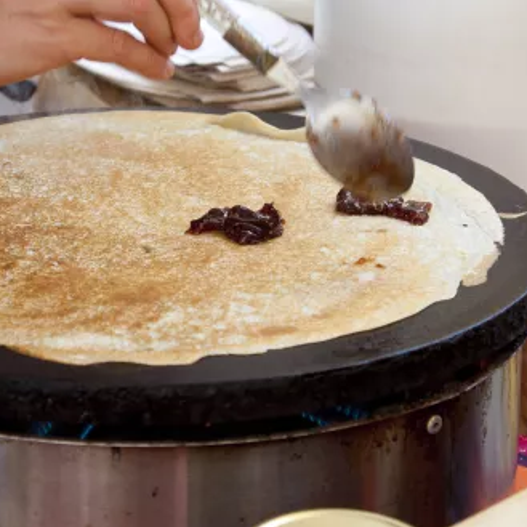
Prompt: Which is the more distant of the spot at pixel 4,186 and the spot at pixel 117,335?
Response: the spot at pixel 4,186

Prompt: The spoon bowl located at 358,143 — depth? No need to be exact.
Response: 955mm

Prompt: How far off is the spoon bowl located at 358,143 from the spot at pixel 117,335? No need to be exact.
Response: 195mm

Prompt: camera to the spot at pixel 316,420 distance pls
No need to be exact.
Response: 817mm

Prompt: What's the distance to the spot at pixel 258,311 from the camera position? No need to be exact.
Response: 866mm

